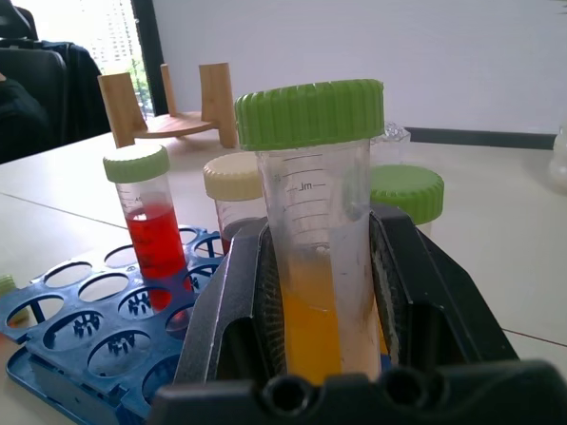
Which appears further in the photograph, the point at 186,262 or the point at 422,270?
the point at 186,262

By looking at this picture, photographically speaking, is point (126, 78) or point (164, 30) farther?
point (164, 30)

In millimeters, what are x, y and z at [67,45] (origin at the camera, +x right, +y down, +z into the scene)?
(-616, -477, 1035)

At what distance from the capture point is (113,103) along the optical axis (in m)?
0.60

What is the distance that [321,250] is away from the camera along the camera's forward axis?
0.274 feet

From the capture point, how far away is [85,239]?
0.39m

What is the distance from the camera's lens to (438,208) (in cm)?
15.4

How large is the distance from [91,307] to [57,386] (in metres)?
0.04

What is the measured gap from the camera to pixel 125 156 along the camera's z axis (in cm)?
20.2

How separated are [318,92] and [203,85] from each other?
1.991ft

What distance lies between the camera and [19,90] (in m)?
0.94

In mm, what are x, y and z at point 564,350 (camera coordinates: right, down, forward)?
(158, 77, 213)

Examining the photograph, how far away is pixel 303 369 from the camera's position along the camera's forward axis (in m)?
0.10

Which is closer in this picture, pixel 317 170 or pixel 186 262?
pixel 317 170

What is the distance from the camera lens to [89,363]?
0.567ft

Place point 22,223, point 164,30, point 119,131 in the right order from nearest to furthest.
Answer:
point 22,223 < point 119,131 < point 164,30

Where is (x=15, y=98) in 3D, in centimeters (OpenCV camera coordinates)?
(-67.8, -29.0, 91.7)

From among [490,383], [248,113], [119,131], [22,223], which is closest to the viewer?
[490,383]

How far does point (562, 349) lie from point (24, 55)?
1.28 m

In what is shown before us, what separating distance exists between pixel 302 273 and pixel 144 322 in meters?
0.14

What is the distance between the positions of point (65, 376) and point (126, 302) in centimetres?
5.0

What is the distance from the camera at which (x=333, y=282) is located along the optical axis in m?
0.09

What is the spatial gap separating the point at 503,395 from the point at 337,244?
0.04 meters
